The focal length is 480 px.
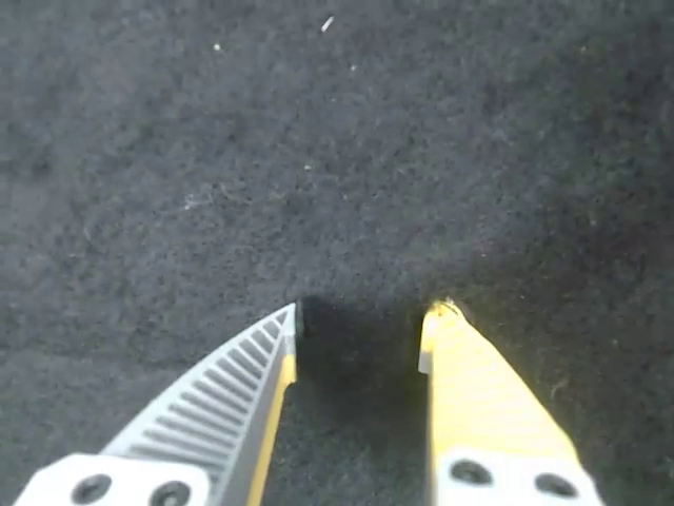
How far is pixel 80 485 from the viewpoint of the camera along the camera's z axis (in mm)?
68

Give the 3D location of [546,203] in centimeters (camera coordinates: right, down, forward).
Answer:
(5.3, -1.0, 11.6)

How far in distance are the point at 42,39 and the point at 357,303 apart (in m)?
0.10

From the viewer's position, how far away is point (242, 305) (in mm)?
124

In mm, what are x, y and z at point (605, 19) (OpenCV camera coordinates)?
(62, -50, 106)

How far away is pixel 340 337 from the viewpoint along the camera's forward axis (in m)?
0.13

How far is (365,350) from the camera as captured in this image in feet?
0.42

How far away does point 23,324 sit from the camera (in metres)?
0.13

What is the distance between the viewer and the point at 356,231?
0.388 feet

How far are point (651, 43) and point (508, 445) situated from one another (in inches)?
3.68

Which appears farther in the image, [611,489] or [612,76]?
[611,489]

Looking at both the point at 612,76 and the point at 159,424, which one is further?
the point at 612,76

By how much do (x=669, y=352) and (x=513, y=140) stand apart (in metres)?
0.07

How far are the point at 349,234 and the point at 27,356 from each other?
0.306ft

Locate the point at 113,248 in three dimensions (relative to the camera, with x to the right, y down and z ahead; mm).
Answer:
(-54, 0, 121)

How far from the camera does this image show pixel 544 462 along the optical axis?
7.3 centimetres

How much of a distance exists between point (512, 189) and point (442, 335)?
1.54 inches

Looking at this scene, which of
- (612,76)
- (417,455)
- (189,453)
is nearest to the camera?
(189,453)

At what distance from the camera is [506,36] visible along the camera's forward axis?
0.11 m

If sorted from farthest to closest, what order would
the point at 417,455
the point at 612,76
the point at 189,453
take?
the point at 417,455 > the point at 612,76 > the point at 189,453

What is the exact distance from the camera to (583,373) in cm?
12.7

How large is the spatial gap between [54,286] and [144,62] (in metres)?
0.06

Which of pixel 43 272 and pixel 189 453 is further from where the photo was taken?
pixel 43 272
